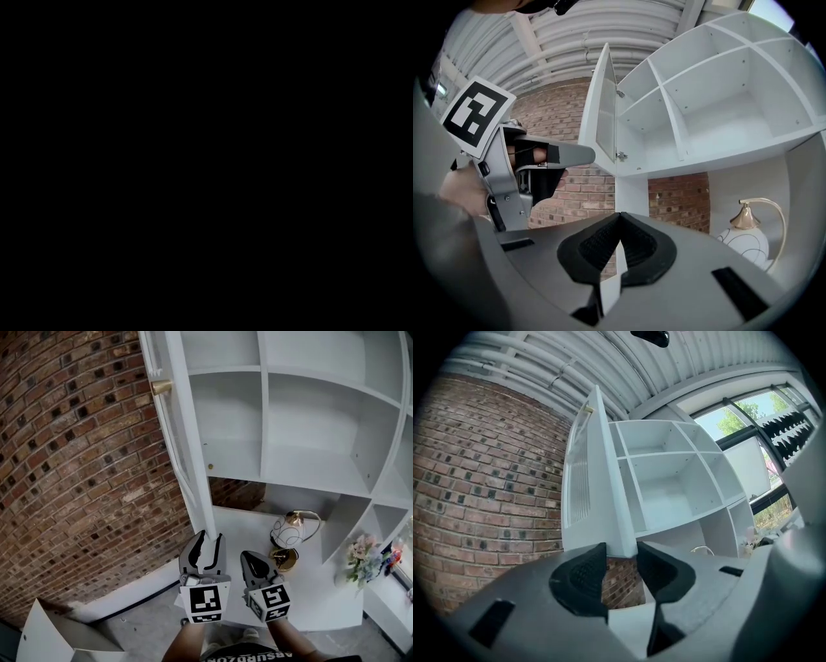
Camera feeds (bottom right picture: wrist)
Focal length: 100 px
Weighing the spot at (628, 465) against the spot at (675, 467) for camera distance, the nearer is the spot at (628, 465).
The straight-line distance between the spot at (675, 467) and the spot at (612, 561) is 83.0 centimeters.
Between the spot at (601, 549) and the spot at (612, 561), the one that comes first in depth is the spot at (601, 549).
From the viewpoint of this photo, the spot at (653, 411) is 118.7 centimeters away.
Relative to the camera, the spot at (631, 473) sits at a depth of 39.0 centimeters.
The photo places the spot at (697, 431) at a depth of 59.6 centimeters.
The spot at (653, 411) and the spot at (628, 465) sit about 148.7 centimeters from each other.
